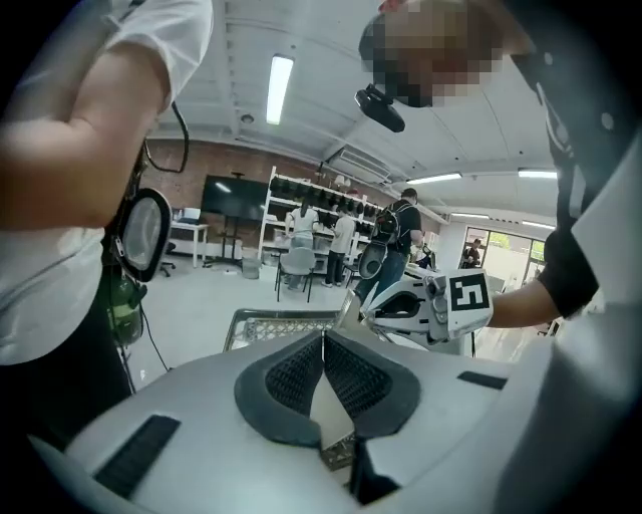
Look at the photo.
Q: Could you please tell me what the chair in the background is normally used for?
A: Sitting on
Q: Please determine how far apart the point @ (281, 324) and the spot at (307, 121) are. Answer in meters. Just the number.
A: 3.02
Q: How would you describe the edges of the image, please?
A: Dark and curved, with fisheye distortion
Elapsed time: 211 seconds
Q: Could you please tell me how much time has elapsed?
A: 211 seconds
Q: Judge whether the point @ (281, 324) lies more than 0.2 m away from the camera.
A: yes
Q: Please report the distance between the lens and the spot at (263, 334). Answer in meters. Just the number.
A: 0.48
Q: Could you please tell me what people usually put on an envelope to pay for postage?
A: A stamp
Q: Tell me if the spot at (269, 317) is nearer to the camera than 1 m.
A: yes
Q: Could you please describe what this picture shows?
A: A wide-angle view from a gripper shows people in a bright workshop-like room with shelves, a large dark screen and a chair, while a person nearby holds a white device with a black-and-white square marker.
